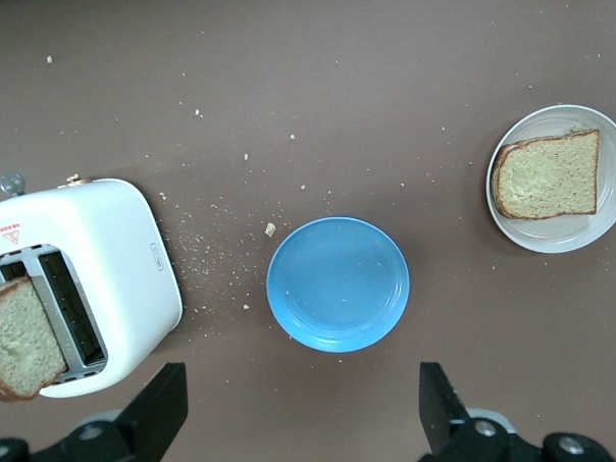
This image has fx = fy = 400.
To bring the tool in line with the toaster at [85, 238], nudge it left.
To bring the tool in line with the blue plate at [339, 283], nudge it right.
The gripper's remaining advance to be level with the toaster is 23.8 centimetres.
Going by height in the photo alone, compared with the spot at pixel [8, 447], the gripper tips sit higher.
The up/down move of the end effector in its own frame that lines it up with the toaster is 2.5 centimetres up.
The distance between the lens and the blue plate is 56.7 centimetres.
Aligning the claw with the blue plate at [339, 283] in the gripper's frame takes 2.3 centimetres right and 6.1 centimetres down.
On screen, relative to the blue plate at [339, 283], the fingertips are lower.
